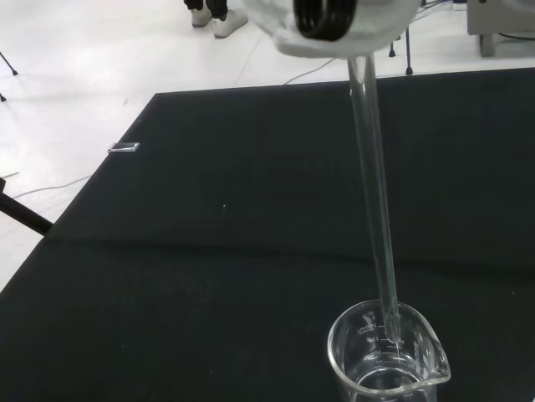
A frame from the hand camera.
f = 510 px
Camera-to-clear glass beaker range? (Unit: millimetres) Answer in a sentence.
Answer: The clear glass beaker is at a depth of 384mm.
